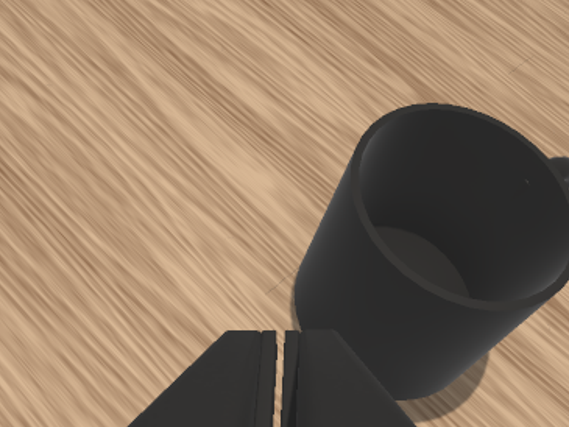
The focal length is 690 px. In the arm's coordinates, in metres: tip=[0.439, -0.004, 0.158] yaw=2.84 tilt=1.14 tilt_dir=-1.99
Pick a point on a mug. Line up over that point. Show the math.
Mug: pixel (448, 231)
Spot straight below the gripper: below the image
Gap right in the image ≈ 0.106 m
Gap up in the image ≈ 0.122 m
Image right, in the arm's axes = (cos(yaw), sin(yaw)) = (cos(2.84), sin(2.84)) = (-0.955, 0.297)
Image up, in the arm's axes = (-sin(yaw), cos(yaw)) = (-0.297, -0.955)
Move = gap right × image right + gap up × image up = 0.106 × (-0.955, 0.297) + 0.122 × (-0.297, -0.955) = (-0.137, -0.085) m
New position = tip + move = (0.439, -0.004) + (-0.137, -0.085) = (0.302, -0.089) m
Length of the move = √((-0.137)² + (-0.085)²) = 0.161 m
Lined up already (within 0.02 m)? 0.161 ≥ 0.02, so no
